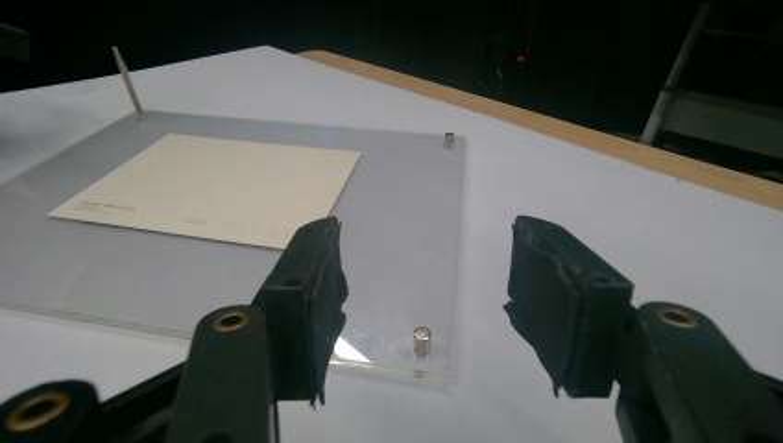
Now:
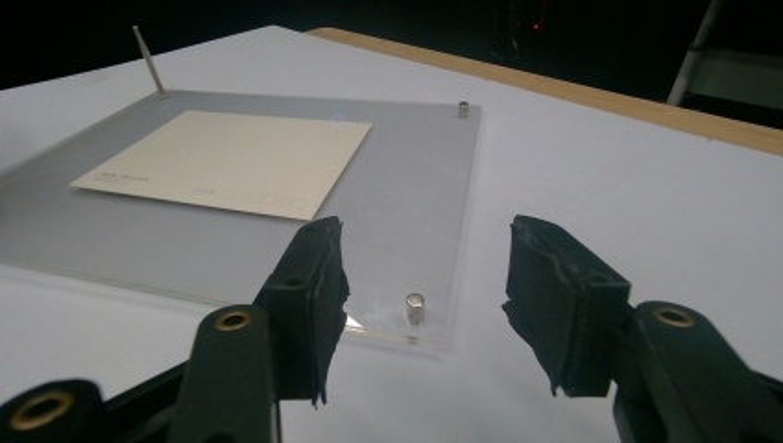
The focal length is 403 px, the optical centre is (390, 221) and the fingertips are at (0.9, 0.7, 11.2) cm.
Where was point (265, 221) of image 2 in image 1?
[260, 252]
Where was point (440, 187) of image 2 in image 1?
[430, 216]
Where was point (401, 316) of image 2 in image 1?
[408, 349]
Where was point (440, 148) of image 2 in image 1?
[428, 178]
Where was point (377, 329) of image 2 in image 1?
[385, 364]
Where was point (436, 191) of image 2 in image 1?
[427, 220]
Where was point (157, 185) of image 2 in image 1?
[145, 215]
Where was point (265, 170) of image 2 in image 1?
[256, 199]
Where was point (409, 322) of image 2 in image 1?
[415, 355]
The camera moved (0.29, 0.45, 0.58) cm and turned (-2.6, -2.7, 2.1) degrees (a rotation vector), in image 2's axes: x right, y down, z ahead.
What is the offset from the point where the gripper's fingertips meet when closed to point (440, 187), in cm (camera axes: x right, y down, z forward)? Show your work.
Match in image 1: (430, 216)
Lens distortion: small
Without the rotation = (430, 216) rotated by (2.6, 2.7, -2.1) degrees = (449, 196)
Disparity in x = 449 - 440 = 9 px, too small to triangulate
Depth ≈ 26.8 cm
Right of the camera = (x - centre x) * depth / focal length = (440 - 390) * 26.8 / 403 = 3.3 cm
Down from the camera = (y - centre y) * depth / focal length = (187 - 221) * 26.8 / 403 = -2.3 cm
Offset = (right, down, depth) - fingertips = (3.3, -2.3, 26.8) - (0.9, 0.7, 11.2) = (2.4, -3.0, 15.6) cm
Between the fingers? no
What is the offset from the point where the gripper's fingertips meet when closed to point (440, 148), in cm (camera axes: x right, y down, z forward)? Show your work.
Match in image 1: (428, 178)
Lens distortion: small
Without the rotation = (428, 178) rotated by (2.6, 2.7, -2.1) degrees = (446, 157)
Disparity in y = 157 - 148 = 9 px, too small to triangulate
Depth ≈ 30.7 cm
Right of the camera = (x - centre x) * depth / focal length = (440 - 390) * 30.7 / 403 = 3.8 cm
Down from the camera = (y - centre y) * depth / focal length = (148 - 221) * 30.7 / 403 = -5.6 cm
Offset = (right, down, depth) - fingertips = (3.8, -5.6, 30.7) - (0.9, 0.7, 11.2) = (2.9, -6.3, 19.5) cm
Between the fingers? no
